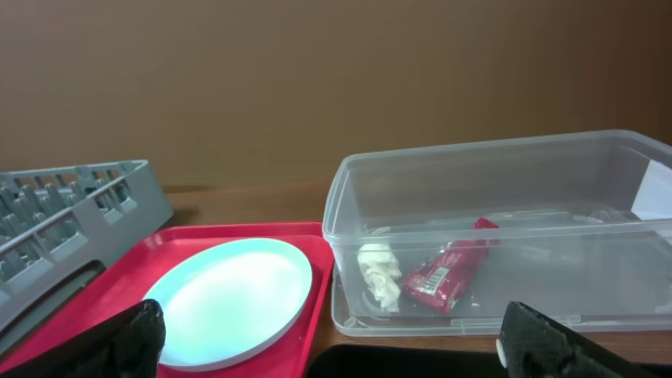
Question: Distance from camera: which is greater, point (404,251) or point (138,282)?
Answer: Point (138,282).

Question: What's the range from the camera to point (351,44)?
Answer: Approx. 53 centimetres.

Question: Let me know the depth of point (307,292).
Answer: Approx. 35 centimetres.

